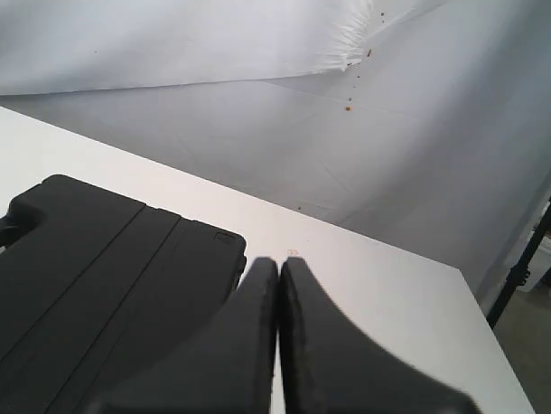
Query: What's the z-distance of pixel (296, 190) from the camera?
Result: 1014 mm
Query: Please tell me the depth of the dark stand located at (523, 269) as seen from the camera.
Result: 985 mm
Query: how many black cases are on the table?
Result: There is one black case on the table.
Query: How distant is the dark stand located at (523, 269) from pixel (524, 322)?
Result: 1484 mm
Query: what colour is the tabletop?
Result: The tabletop is white.
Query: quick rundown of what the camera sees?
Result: A table with a dark, hard-looking case with grooves on its left side, and pale sheeting hanging behind it. Dark gripper fingers point in from the bottom edge, and part of a dark pole or stand shows at the right.
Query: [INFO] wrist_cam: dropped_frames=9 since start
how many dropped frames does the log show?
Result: 9 frames
